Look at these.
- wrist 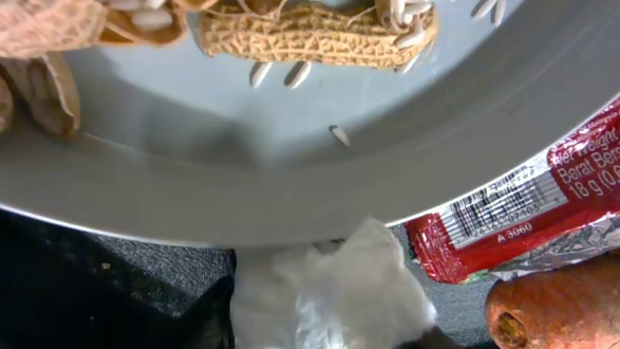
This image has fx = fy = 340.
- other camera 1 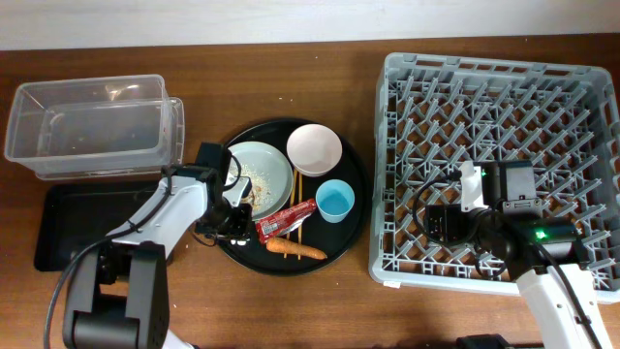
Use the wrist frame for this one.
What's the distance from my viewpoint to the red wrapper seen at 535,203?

102 millimeters.

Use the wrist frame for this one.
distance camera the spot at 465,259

107 millimeters.

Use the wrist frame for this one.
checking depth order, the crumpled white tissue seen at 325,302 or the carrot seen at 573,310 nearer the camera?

The crumpled white tissue.

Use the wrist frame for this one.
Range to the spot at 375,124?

86 millimeters.

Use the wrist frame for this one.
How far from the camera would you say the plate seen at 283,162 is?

86 millimeters.

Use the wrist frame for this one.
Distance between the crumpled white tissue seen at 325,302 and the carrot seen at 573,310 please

76 millimeters.

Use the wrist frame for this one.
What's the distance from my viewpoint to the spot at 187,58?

67 millimeters.

